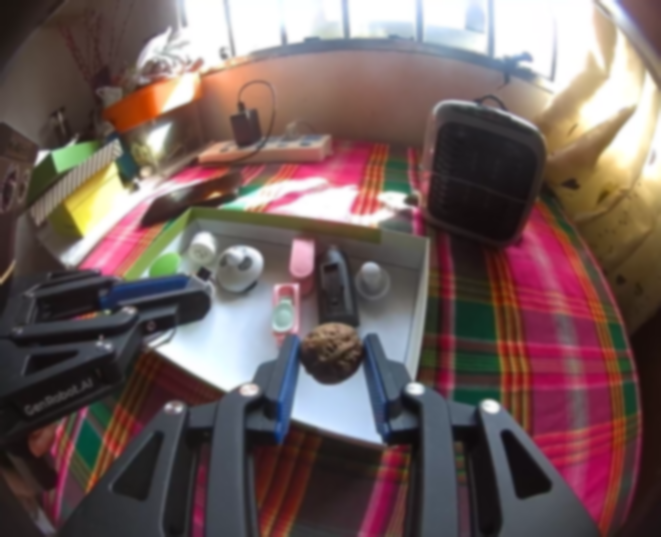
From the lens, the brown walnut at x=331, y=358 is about 104 millimetres away.
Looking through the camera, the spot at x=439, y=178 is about 204 millimetres away.
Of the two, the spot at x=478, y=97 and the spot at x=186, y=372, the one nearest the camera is the spot at x=186, y=372.
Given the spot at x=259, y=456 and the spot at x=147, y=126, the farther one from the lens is the spot at x=147, y=126.
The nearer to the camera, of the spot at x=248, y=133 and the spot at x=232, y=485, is the spot at x=232, y=485.
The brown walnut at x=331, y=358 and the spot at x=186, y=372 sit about 94 millimetres from each other.
